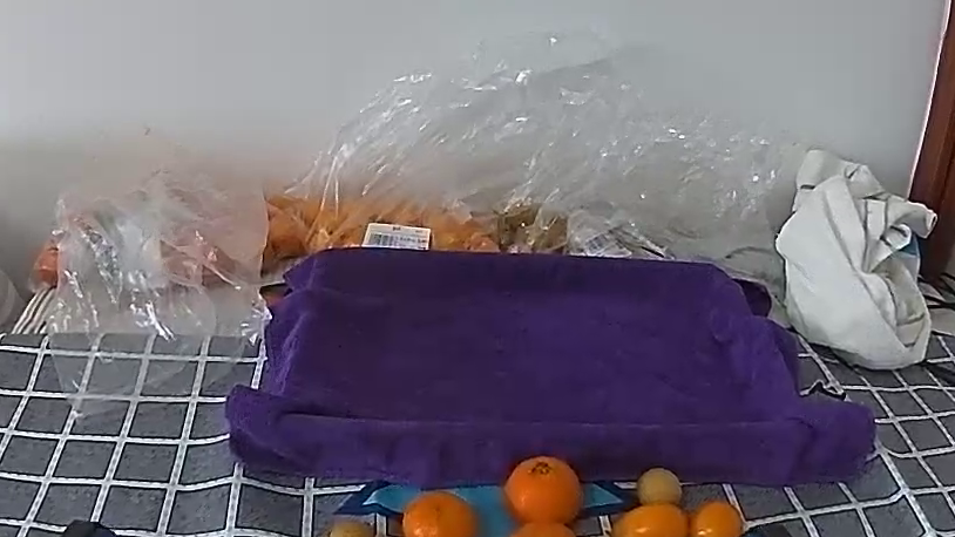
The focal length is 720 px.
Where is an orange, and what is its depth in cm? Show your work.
Location: (437, 527)
Edge pixels: (401, 528), (476, 528)
Size in the image = 476 − 401 = 75 px
Physical size ≈ 3.9 cm
Depth = focal length × physical size / size in the image = 720 × 3.9 / 75 = 37.4 cm
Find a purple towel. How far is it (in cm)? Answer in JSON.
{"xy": [424, 368], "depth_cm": 50.2}
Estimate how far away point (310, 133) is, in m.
0.663
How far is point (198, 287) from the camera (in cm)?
52.5
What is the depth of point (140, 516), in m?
0.384
